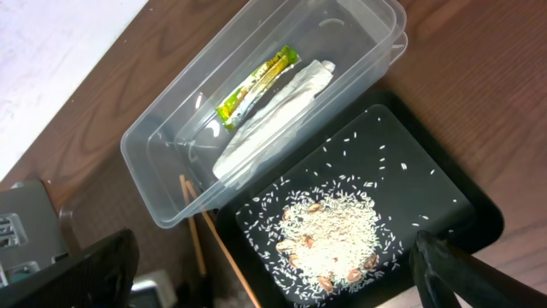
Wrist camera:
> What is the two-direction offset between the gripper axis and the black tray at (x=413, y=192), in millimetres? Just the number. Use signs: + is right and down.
(158, 98)
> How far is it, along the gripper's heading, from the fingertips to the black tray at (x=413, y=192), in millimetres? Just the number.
192
